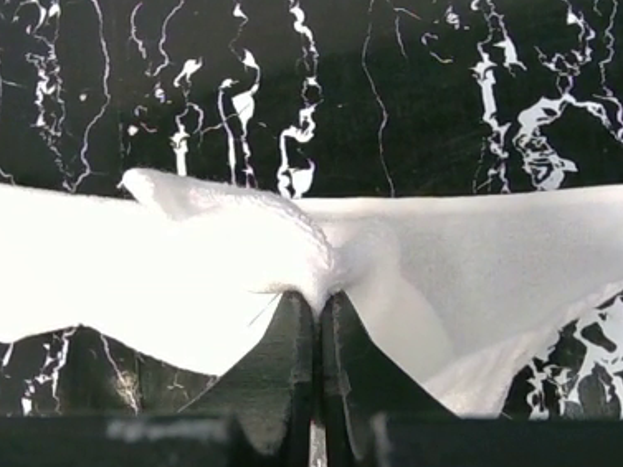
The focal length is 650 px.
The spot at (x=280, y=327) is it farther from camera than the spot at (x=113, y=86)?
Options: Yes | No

No

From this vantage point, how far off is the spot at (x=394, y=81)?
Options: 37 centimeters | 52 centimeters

37 centimeters

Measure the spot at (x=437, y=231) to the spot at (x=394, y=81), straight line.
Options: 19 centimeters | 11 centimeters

11 centimeters

